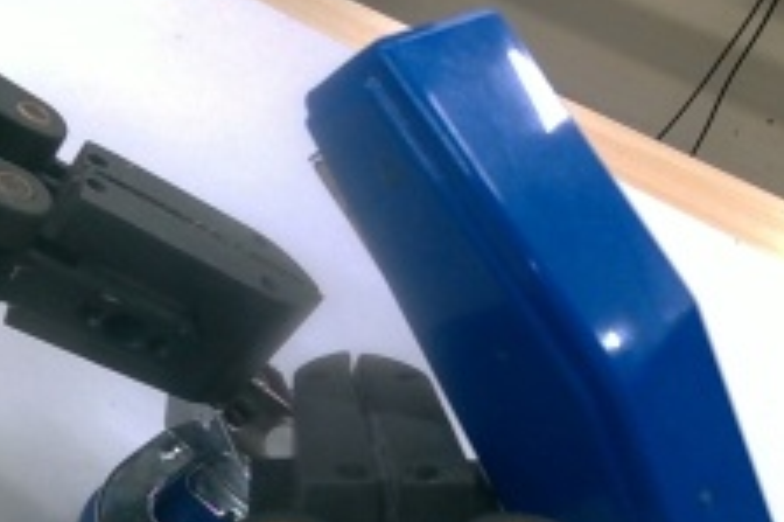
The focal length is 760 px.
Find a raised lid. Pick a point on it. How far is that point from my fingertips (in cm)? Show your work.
Where the fingertips would meet: pixel (346, 414), depth ≈ 11.2 cm
Raised lid: pixel (544, 282), depth ≈ 6.8 cm
Ahead = object depth - fingertip depth = 6.8 - 11.2 = -4.4 cm
Right of the fingertips ≈ 1.4 cm
Down from the fingertips ≈ -1.4 cm
Total distance = √(ahead² + right² + down²) = √((-4.4)² + 1.4² + (-1.4)²) = 4.8 cm
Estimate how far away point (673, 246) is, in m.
0.244
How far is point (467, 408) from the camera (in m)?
0.077
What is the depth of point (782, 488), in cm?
17.8
